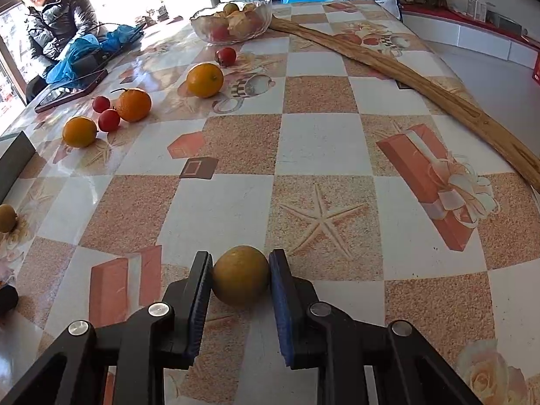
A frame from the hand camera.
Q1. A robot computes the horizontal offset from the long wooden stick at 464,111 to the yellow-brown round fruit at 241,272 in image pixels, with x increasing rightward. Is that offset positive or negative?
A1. negative

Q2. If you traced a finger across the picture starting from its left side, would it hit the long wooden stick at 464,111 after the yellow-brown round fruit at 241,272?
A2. yes

